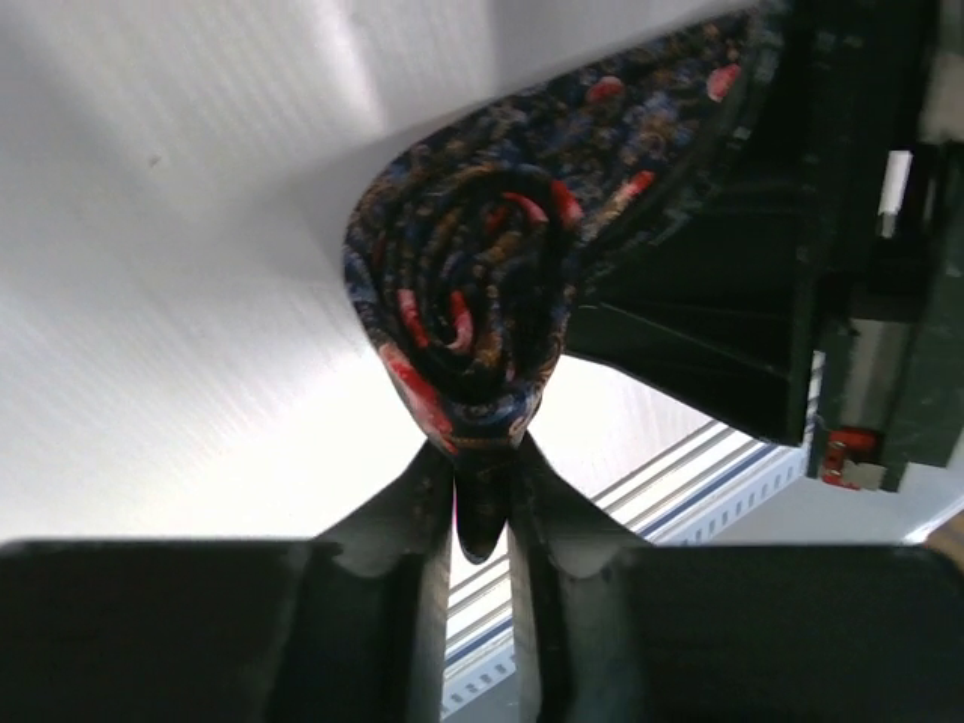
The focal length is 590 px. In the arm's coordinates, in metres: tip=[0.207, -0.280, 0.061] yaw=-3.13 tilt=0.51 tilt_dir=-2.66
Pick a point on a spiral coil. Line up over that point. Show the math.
Spiral coil: at (467, 302)
Going straight down, the gripper lands at: (400, 323)
Error right in the picture ~ 0.000 m
Error up in the picture ~ 0.035 m
Picture right, in the arm's axes = (cos(yaw), sin(yaw)) = (cos(-3.13), sin(-3.13)) = (-1.000, -0.012)
Picture up, in the arm's axes = (-sin(yaw), cos(yaw)) = (0.012, -1.000)
Move = error right * picture right + error up * picture up = 0.000 * (-1.000, -0.012) + 0.035 * (0.012, -1.000) = (0.000, -0.035) m
Target = tip + move = (0.207, -0.280) + (0.000, -0.035) = (0.207, -0.315) m
Distance to move = sqrt(0.000**2 + (-0.035)**2) = 0.035 m
Lined up before moving (within 0.02 m)? 0.035 >= 0.02, so no
